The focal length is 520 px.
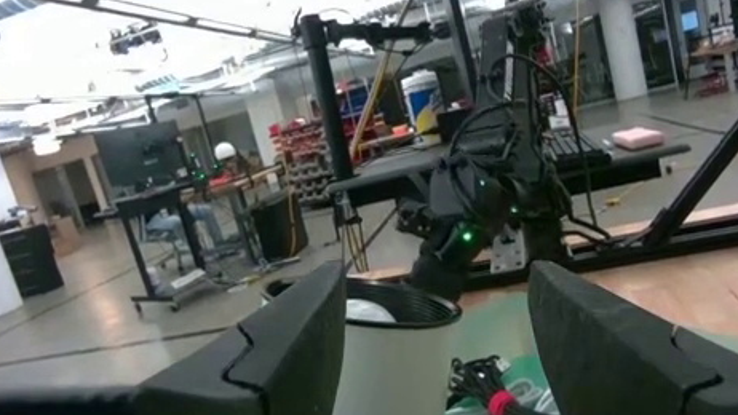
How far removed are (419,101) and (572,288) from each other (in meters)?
1.523

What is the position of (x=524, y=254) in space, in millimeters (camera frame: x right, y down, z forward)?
(227, 68, 744)

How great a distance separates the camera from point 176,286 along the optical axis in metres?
3.725

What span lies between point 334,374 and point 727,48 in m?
5.426

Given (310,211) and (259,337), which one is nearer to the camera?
(259,337)

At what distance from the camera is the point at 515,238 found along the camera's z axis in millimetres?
771

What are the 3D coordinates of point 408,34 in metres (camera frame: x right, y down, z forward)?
(0.106, -0.467, 1.376)

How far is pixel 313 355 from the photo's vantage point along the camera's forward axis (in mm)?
77

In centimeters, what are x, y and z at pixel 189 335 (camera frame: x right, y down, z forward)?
(-101.6, 72.7, 299.4)

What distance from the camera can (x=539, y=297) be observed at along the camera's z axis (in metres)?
0.099

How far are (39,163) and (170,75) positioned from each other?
1536 mm

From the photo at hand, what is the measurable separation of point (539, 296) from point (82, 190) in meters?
5.863

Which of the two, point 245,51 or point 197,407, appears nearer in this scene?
point 197,407

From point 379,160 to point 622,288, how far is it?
893 mm

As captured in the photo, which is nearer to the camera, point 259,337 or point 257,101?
point 259,337

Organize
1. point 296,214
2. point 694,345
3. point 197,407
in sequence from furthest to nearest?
point 296,214, point 694,345, point 197,407

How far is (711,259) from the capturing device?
624 millimetres

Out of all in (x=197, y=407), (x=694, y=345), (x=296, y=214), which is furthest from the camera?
(x=296, y=214)

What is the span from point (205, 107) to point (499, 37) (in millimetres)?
4718

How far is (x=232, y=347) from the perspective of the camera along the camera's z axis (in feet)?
0.225

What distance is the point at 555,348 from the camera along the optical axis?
9.1 cm

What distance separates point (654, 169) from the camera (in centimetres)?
100.3

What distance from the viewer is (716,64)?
14.288ft
